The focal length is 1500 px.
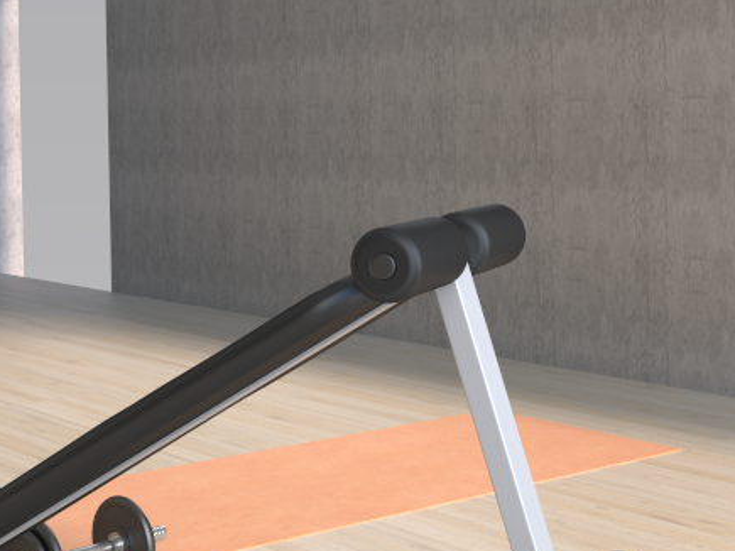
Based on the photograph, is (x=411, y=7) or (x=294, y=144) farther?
(x=294, y=144)

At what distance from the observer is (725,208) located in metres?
4.54

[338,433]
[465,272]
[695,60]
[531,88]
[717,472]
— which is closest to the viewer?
[465,272]

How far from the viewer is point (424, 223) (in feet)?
5.51

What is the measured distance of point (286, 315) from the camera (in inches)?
66.8

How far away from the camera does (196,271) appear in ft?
22.9

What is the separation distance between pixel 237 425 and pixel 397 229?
9.06 feet

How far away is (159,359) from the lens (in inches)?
216

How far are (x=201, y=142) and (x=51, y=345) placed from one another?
142cm

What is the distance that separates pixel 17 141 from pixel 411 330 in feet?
12.7

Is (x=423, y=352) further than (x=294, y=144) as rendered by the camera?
No

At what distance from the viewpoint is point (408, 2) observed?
5633 mm

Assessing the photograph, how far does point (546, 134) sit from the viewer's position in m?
5.11

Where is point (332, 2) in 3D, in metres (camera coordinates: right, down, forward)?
(-0.14, -1.11, 6.01)

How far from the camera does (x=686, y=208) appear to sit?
4.66 m

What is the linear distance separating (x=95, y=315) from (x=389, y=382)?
2233mm

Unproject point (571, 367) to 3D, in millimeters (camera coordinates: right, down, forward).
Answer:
(693, 309, 5112)

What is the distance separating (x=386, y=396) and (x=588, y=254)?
0.87 meters

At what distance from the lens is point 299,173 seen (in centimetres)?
628

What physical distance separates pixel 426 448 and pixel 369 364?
4.49ft

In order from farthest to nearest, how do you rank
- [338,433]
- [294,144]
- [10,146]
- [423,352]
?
[10,146] → [294,144] → [423,352] → [338,433]

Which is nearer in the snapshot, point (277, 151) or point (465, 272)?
point (465, 272)

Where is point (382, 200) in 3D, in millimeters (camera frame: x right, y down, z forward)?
(60, -295, 5851)
